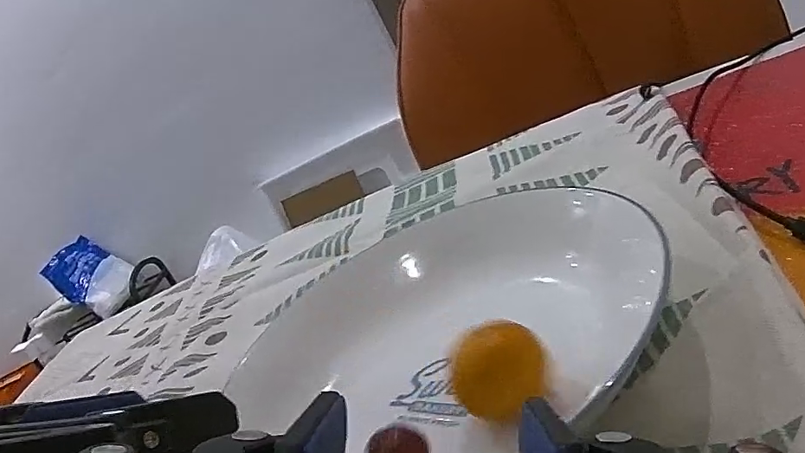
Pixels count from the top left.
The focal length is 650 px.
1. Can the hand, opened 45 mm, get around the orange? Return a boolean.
true
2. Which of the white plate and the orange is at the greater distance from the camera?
the white plate
